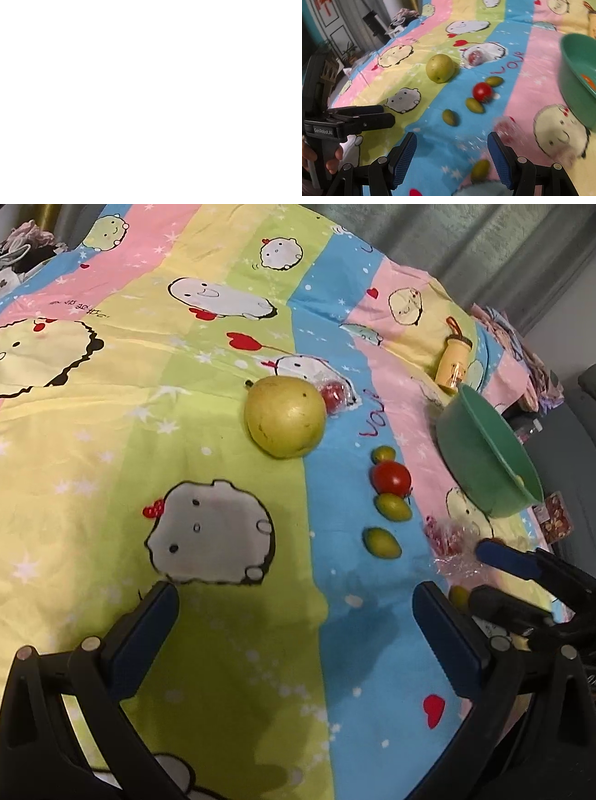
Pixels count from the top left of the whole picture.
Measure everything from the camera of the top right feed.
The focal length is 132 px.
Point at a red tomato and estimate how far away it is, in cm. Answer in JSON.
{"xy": [482, 91], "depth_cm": 19.3}
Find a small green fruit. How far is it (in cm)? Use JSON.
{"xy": [480, 168], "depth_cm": 13.0}
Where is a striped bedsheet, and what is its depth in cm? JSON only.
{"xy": [508, 68], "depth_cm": 24.1}
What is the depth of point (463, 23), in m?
0.454
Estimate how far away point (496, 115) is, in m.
0.184
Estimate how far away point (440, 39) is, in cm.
39.4
